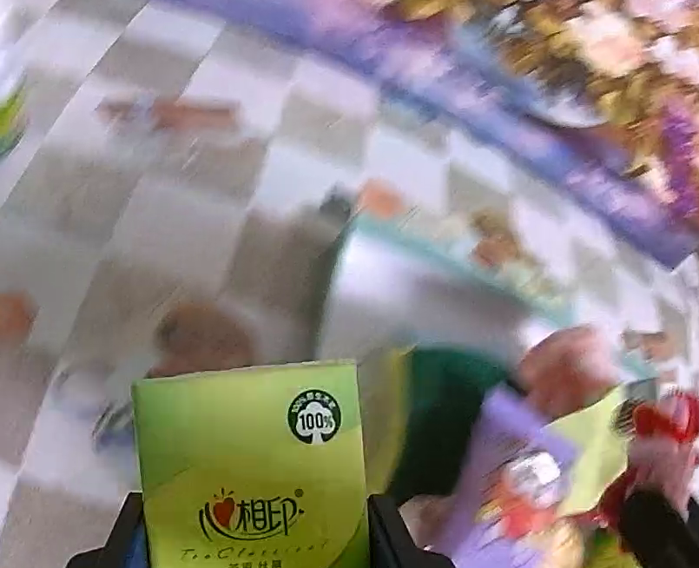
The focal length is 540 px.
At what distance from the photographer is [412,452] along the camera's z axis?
0.23 metres

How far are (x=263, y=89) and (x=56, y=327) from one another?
0.742ft

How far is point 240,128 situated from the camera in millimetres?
338

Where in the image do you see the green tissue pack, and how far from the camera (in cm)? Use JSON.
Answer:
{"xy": [255, 513], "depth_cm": 9.5}

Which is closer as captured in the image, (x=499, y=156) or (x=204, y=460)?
(x=204, y=460)

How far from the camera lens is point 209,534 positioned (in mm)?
93

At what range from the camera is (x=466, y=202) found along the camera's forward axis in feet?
1.32

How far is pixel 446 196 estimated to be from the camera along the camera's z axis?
0.39m

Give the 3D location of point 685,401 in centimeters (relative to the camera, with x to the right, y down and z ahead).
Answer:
(11.5, 3.3, 15.0)

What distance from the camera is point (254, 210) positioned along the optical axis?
312 mm

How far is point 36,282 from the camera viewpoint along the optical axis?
9.23 inches

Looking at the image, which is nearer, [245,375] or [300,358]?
[245,375]

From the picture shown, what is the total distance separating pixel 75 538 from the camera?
0.19m

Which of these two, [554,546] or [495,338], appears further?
[495,338]

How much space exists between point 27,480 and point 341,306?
190mm

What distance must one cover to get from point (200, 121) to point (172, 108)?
0.067 ft

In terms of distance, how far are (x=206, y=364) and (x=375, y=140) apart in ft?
0.71

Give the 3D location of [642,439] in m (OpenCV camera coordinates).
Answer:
(0.095, 0.044, 0.146)
